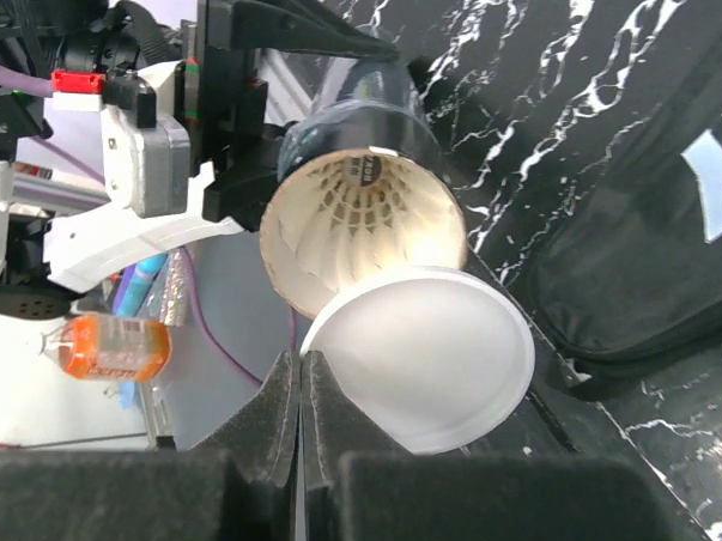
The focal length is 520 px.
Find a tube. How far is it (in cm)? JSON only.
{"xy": [362, 102], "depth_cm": 19.7}
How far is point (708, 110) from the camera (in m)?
0.289
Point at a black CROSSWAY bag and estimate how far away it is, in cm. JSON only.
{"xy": [685, 228], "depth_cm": 28.8}
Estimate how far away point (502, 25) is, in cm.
41.3
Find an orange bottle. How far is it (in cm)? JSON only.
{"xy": [105, 346], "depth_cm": 75.5}
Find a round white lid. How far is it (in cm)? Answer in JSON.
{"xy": [422, 353], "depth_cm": 13.7}
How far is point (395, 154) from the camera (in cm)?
15.6
